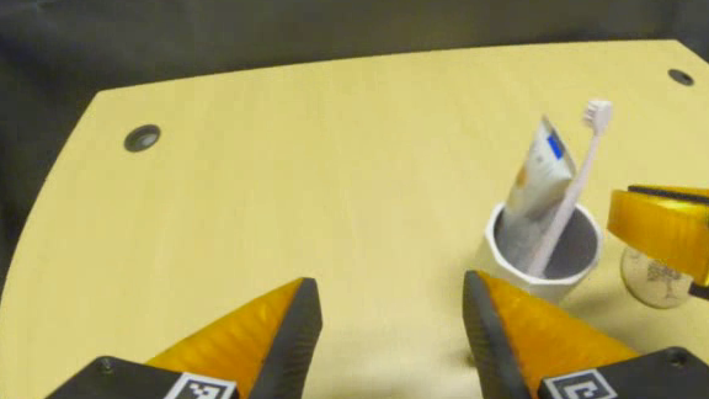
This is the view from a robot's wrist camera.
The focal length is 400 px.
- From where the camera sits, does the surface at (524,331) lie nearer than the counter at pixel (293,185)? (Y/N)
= Y.
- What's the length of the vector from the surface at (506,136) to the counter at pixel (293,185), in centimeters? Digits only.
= 28.0
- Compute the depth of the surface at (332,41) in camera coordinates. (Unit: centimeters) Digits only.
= 63.6
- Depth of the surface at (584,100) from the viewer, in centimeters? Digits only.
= 51.9
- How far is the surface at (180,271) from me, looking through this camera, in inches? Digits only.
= 14.7
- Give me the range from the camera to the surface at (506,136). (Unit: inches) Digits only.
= 18.9
